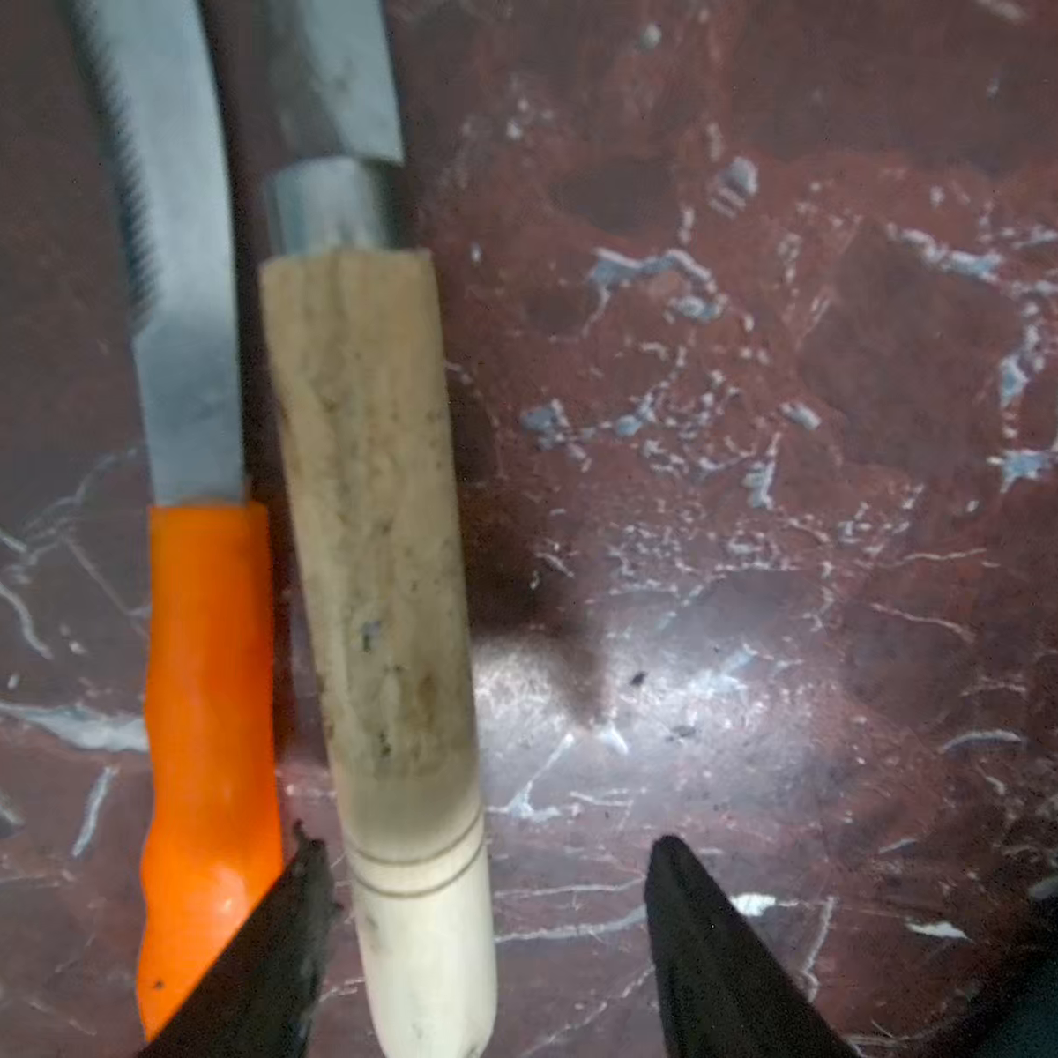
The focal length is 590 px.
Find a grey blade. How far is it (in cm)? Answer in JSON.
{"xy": [142, 38], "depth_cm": 6.6}
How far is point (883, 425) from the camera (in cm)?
9.5
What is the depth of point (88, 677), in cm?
10.0
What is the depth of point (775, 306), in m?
0.09
